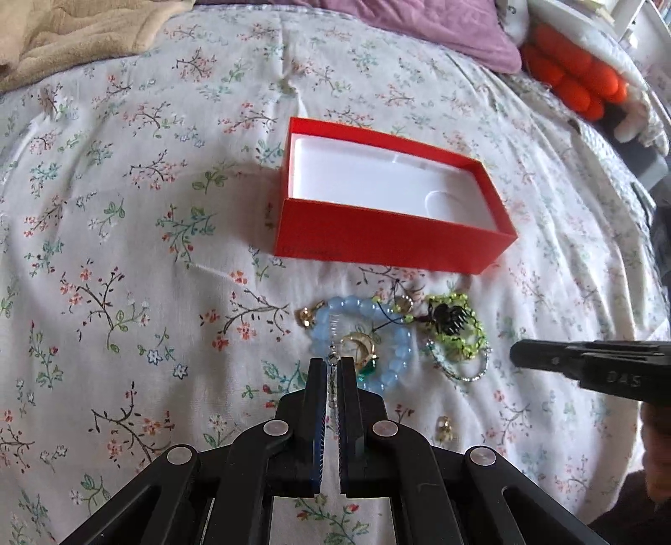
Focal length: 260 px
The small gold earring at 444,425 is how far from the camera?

Looks like 18.4 centimeters.

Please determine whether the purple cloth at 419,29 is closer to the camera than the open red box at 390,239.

No.

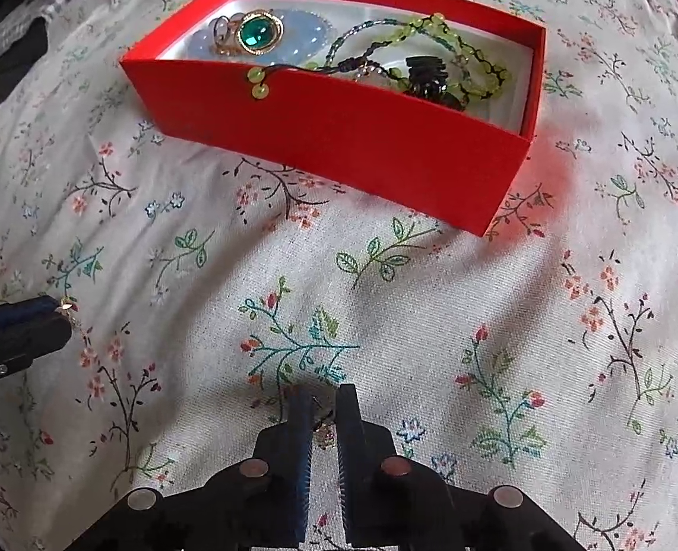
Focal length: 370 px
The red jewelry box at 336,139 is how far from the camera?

Looks like 13.2 centimeters.

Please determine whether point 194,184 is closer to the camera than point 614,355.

No.

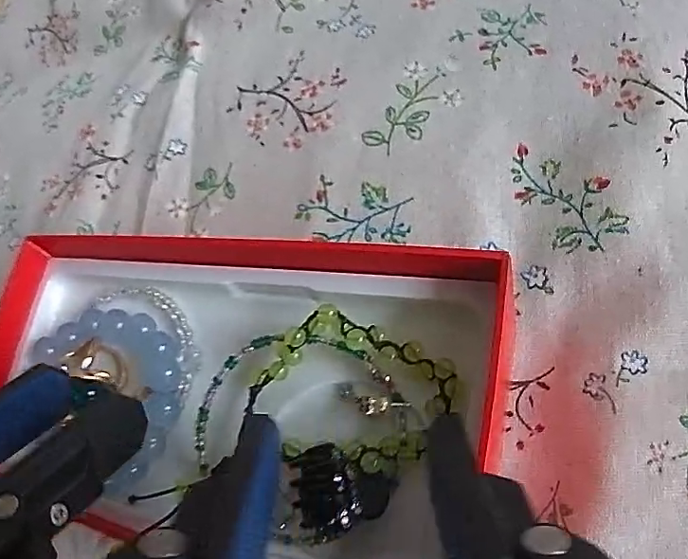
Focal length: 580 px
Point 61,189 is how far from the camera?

Looks like 28.2 centimeters.

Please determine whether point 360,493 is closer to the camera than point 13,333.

Yes.

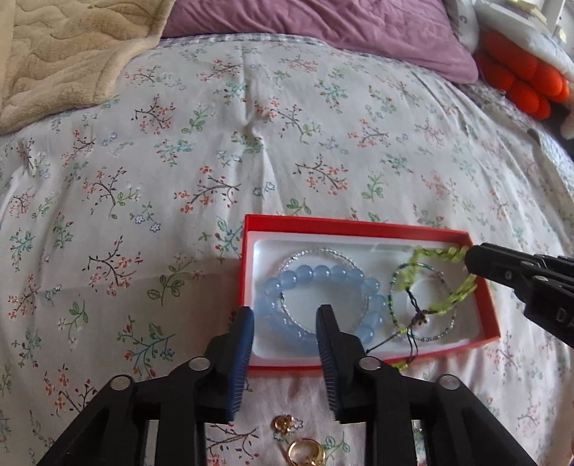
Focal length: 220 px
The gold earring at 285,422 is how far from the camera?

Looks like 14.6 centimeters.

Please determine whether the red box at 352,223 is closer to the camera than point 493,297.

Yes.

